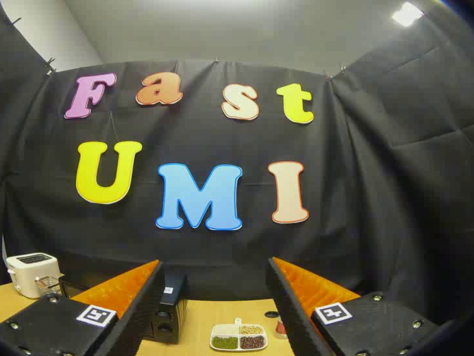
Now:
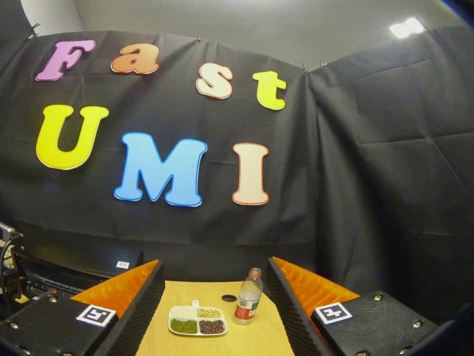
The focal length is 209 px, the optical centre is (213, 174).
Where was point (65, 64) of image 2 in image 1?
[91, 100]
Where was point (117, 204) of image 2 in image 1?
[160, 233]
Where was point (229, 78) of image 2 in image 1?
[254, 98]
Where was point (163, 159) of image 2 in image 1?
[200, 187]
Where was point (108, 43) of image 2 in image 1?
[128, 75]
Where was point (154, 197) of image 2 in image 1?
[195, 224]
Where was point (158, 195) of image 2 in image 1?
[199, 222]
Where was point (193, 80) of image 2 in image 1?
[219, 104]
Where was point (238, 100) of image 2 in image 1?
[266, 118]
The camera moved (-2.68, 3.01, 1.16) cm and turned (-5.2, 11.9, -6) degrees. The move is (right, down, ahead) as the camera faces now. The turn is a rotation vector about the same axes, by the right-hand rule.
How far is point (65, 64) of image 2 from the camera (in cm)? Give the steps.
Match in image 1: (91, 100)
Lens distortion: too large to triangulate
Depth by eye ≈ 67.3 cm
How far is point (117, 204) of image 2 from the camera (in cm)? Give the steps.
Match in image 1: (160, 233)
Lens distortion: too large to triangulate
Depth by eye ≈ 68.9 cm
